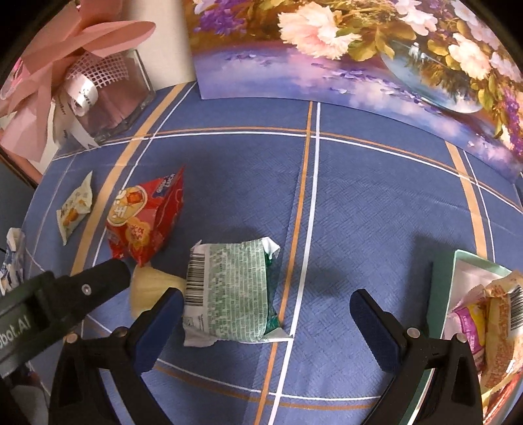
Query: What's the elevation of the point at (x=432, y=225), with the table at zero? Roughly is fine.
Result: About 0 mm.
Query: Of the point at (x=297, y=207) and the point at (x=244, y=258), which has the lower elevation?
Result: The point at (x=297, y=207).
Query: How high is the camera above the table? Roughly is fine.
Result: About 137 mm.
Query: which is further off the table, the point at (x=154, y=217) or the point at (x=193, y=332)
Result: The point at (x=154, y=217).
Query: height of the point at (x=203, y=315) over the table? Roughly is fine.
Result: About 26 mm.
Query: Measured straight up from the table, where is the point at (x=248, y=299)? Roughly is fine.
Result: About 26 mm.
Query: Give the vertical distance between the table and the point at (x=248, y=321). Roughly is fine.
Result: About 26 mm.
